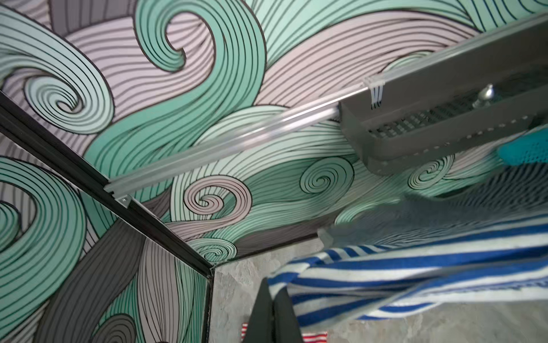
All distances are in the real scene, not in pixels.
<question>What's the as-the-crow-flies distance from pixel (290, 287) to pixel (140, 214)? No need to be exact.</question>
<answer>about 20in</answer>
<question>Pixel (140, 214) — depth? No need to be exact.</question>
<answer>about 18in</answer>
<question>Give me the depth of pixel (290, 287). No need to be exact.</question>
<answer>about 4in</answer>
<question>Pixel (78, 20) — depth? No need to be exact.</question>
<answer>about 10in</answer>
<question>Find out if pixel (147, 229) is farther than 9in from the camera
True or false?</question>
<answer>true</answer>
<question>depth of pixel (209, 319)
No need to be exact.</question>
<answer>about 21in</answer>
